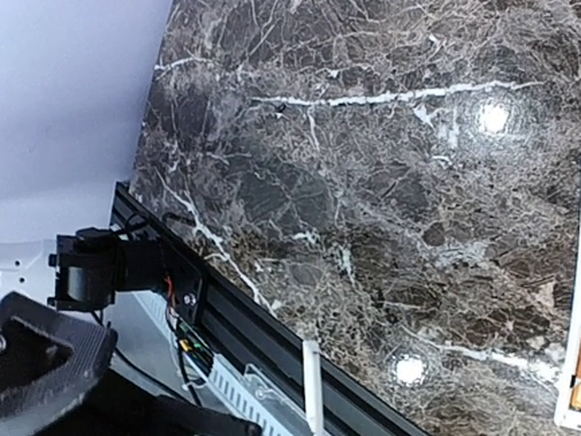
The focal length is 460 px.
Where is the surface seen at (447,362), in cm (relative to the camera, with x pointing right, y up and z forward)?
(10.2, -9.5, 28.0)

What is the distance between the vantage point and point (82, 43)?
1.893 feet

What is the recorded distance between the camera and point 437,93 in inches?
11.50

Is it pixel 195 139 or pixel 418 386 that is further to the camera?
pixel 195 139

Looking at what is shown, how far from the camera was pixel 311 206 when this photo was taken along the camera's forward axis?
1.244 ft

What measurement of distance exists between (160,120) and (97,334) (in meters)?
0.52

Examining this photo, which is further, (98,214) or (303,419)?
(98,214)

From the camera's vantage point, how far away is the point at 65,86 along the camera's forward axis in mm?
586

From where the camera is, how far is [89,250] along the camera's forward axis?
45.1cm

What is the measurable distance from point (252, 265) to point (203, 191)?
0.12 meters

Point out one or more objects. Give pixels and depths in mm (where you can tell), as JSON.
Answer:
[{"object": "cover", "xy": [312, 424]}, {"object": "black rail", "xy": [362, 407], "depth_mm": 330}]

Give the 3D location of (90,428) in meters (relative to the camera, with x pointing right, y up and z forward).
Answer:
(-0.083, -0.085, 0.164)

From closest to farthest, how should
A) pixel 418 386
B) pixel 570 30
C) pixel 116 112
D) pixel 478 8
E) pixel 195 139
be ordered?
pixel 570 30 < pixel 478 8 < pixel 418 386 < pixel 195 139 < pixel 116 112

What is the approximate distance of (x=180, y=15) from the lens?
577 millimetres

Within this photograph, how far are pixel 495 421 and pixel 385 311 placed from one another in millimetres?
110

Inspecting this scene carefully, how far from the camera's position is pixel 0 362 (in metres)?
0.13

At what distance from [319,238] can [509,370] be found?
0.593ft

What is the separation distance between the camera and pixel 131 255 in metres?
0.51
